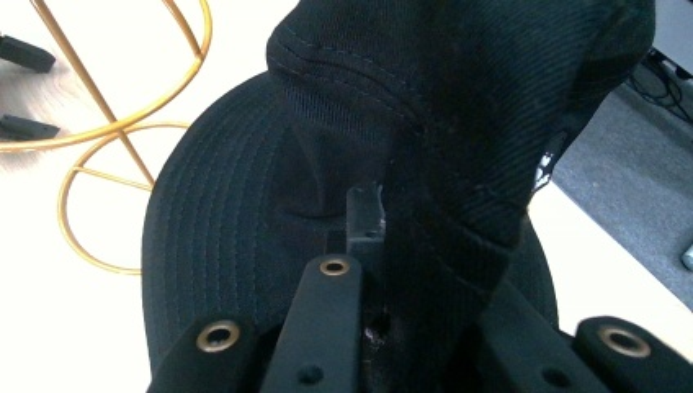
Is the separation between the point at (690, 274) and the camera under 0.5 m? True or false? False
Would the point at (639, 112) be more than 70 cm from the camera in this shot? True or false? True
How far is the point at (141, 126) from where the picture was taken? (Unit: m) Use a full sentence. The point at (141, 126) is at a depth of 0.363 m.
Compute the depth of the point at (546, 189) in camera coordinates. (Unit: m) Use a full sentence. The point at (546, 189) is at a depth of 0.416 m.
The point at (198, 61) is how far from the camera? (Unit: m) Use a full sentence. From the lens, the point at (198, 61) is about 0.198 m away.
